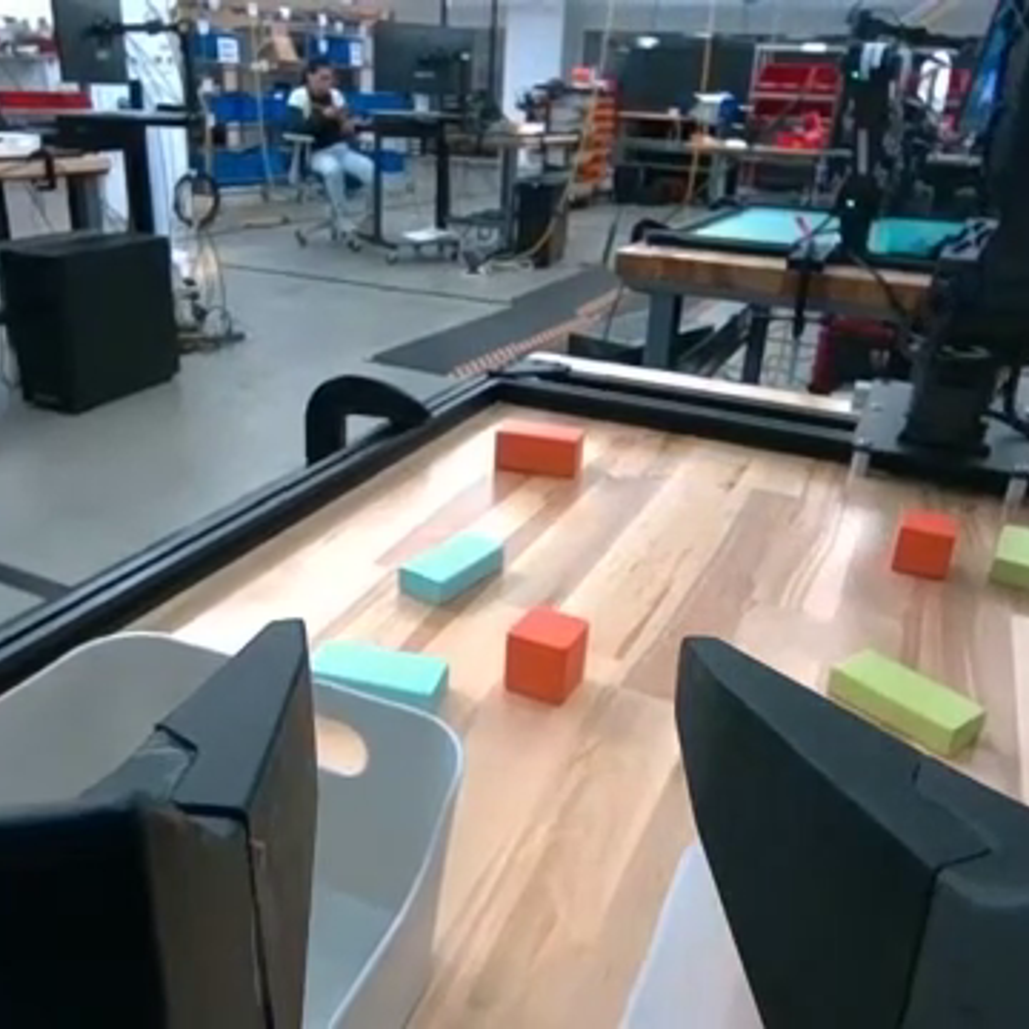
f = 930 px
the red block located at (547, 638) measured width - 1.4 in.
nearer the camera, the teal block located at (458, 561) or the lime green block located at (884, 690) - The lime green block.
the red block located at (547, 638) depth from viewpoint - 16.4 in.
